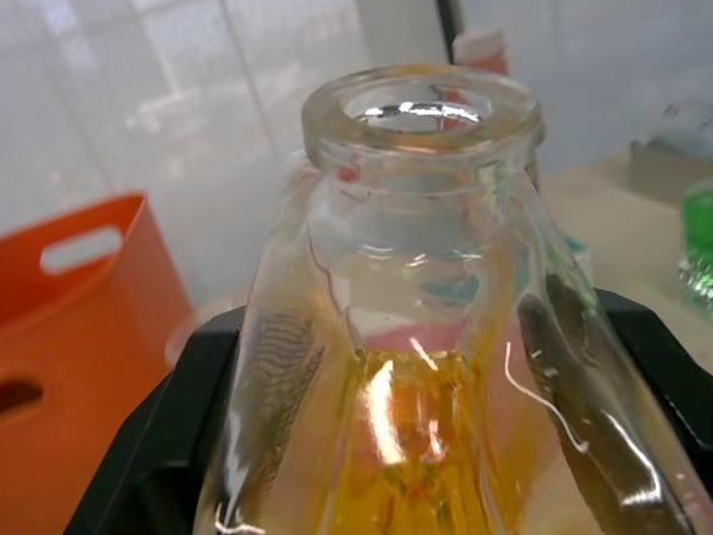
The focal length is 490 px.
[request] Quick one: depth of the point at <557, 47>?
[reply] approximately 0.656 m
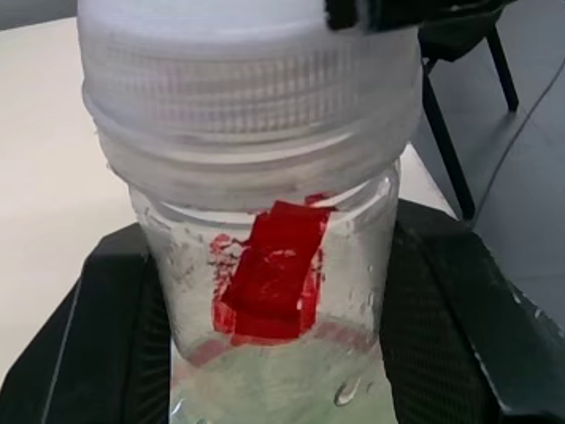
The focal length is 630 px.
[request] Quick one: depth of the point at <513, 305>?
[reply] approximately 0.068 m
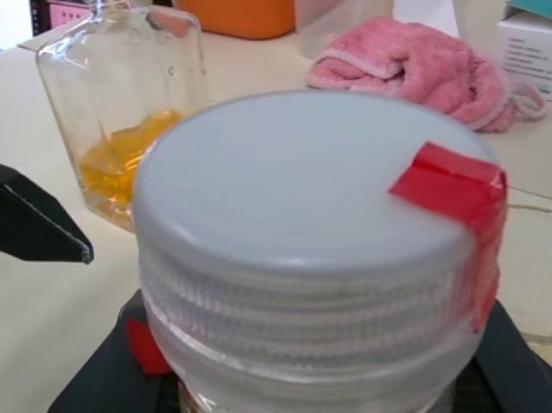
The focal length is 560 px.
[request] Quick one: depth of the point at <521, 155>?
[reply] approximately 0.401 m
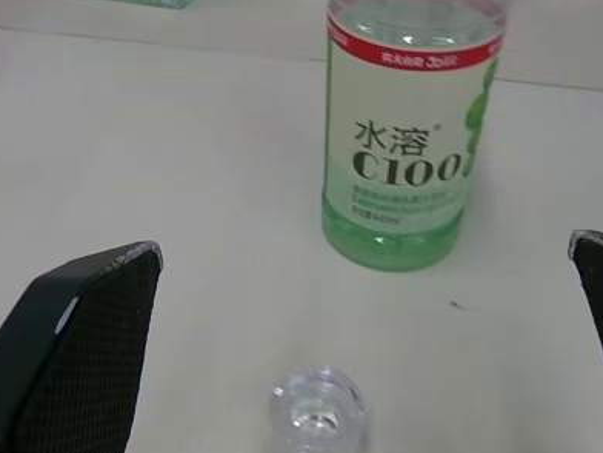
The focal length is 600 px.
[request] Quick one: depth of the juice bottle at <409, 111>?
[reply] approximately 0.208 m
